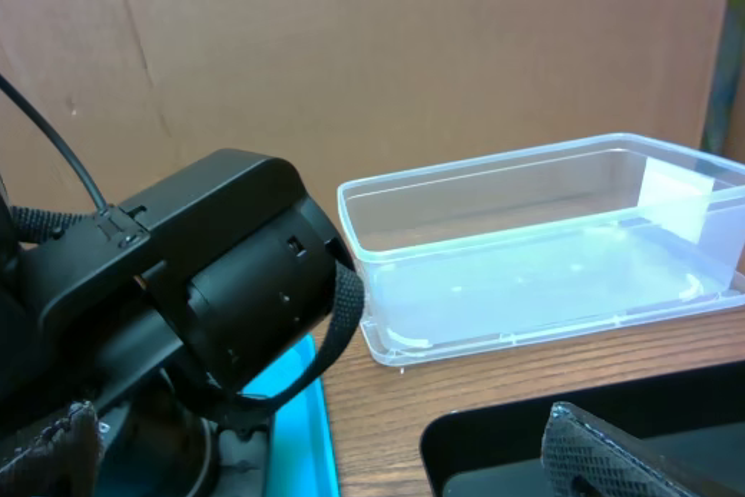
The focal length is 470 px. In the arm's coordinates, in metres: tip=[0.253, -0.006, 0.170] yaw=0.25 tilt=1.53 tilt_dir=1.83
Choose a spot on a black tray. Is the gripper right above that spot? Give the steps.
Black tray: at (704, 413)
Spot straight below the gripper: below the image
Offset right in the image: about 0.204 m
Offset up in the image: about 0.139 m
Image right, in the arm's axes = (cos(yaw), sin(yaw)) = (cos(0.25), sin(0.25)) = (0.969, 0.247)
Image up, in the arm's axes = (-sin(yaw), cos(yaw)) = (-0.247, 0.969)
Move = offset right * image right + offset up * image up = 0.204 * (0.969, 0.247) + 0.139 * (-0.247, 0.969) = (0.163, 0.185) m
Goal = tip + move = (0.253, -0.006) + (0.163, 0.185) = (0.416, 0.179) m
Length of the move = sqrt(0.163^2 + 0.185^2) = 0.247 m
Lined up (within 0.02 m)? 0.247 >= 0.02, so no
